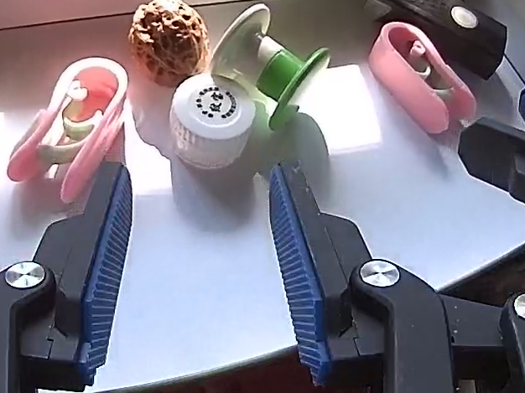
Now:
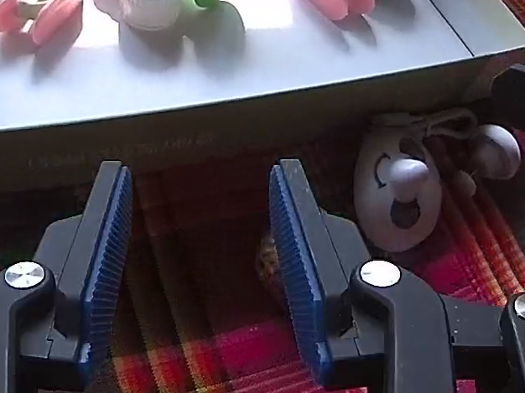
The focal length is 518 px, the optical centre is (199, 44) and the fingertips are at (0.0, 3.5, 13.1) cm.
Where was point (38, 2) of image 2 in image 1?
[66, 145]
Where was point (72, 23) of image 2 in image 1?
[110, 165]
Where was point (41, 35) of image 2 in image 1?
[72, 191]
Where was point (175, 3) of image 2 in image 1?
[245, 136]
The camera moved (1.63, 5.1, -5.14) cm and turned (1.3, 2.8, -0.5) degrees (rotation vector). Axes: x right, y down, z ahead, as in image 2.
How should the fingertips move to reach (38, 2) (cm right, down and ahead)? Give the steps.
In image 1: (66, 145)
Lens distortion: small
Without the rotation = (66, 145) rotated by (-1.3, -2.8, 0.5) degrees = (37, 157)
Parallax in y = 157 - 2 = 155 px
Pixels from centre = 157 - 44 = 113 px
Depth = (focal length · move down - pixels from centre · move ahead) / parallax = (518 · 5.1 - 113 · (-5.14)) / 155 = (2641.8 - (-580.82)) / 155 = 3222.62 / 155 = 20.8 cm
Right of the camera ≈ -6.7 cm
Down from the camera ≈ -1.7 cm
From the fingertips = (right, down, depth) - fingertips = (-6.7, -1.7, 20.8) - (0.0, 3.5, 13.1) = (-6.7, -5.2, 7.7) cm
Between the fingers? no
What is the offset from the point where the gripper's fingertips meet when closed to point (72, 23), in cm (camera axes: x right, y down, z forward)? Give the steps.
In image 1: (110, 165)
Lens distortion: small
Without the rotation = (110, 165) rotated by (-1.3, -2.8, 0.5) degrees = (82, 178)
Parallax in y = 178 - 23 = 155 px
Pixels from centre = 178 - 44 = 134 px
Depth = (focal length · move down - pixels from centre · move ahead) / parallax = (518 · 5.1 - 134 · (-5.14)) / 155 = (2641.8 - (-688.76)) / 155 = 3330.56 / 155 = 21.5 cm
Right of the camera = (x - centre x) · depth / focal length = (72 - 199) · 21.5 / 518 = -5.3 cm
Down from the camera = (y - centre y) · depth / focal length = (23 - 44) · 21.5 / 518 = -0.9 cm
From the fingertips = (right, down, depth) - fingertips = (-5.3, -0.9, 21.5) - (0.0, 3.5, 13.1) = (-5.3, -4.4, 8.4) cm
Between the fingers? no
